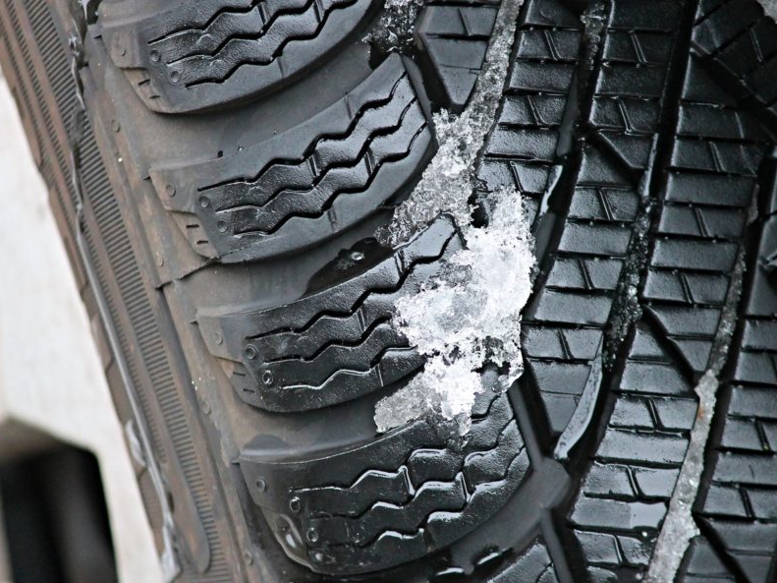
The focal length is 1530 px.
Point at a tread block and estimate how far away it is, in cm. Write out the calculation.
Location: (390, 493)
Opposite edges: (268, 522), (527, 457)
Size in pixels = sqrt((527 - 268)^2 + (522 - 457)^2) = 267 px
Real size: about 4.7 cm
Depth = focal length * real size / size in pixels = 1530 * 4.7 / 267 = 26.9 cm
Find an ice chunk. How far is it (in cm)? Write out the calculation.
Location: (466, 320)
Opposite edges: (387, 430), (521, 198)
Size in pixels = sqrt((521 - 387)^2 + (430 - 198)^2) = 268 px
Real size: about 4.7 cm
Depth = focal length * real size / size in pixels = 1530 * 4.7 / 268 = 26.8 cm
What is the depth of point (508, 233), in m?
0.268
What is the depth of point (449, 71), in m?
0.268
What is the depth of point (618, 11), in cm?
27.2
